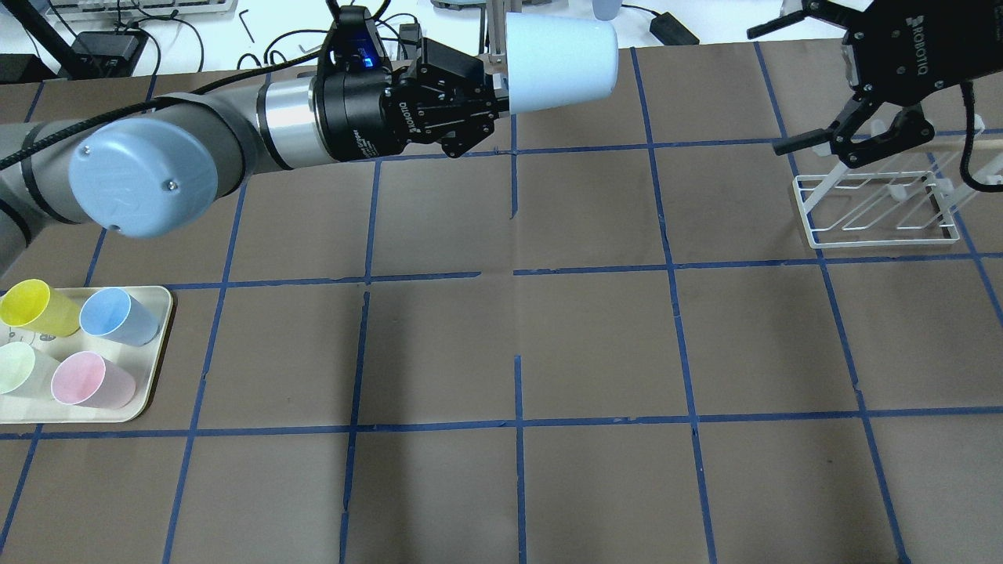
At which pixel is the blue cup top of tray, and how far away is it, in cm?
(108, 312), 84.6 cm
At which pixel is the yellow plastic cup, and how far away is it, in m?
(35, 305), 0.853 m
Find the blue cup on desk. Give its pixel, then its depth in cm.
(602, 9), 118.7 cm
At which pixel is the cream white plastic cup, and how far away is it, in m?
(27, 370), 0.782 m
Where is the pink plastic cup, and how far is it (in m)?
(79, 377), 0.805 m
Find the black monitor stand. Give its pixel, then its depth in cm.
(14, 68), 118.1 cm
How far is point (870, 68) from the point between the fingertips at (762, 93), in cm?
7.2
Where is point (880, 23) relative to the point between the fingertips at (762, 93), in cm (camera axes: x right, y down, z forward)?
5.6, -3.0, -5.4
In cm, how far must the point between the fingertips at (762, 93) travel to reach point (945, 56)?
11.4
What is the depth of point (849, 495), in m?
0.725
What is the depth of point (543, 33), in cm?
40.8
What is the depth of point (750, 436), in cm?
76.2
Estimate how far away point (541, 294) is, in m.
0.867
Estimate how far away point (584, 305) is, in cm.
85.7
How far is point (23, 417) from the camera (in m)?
0.825
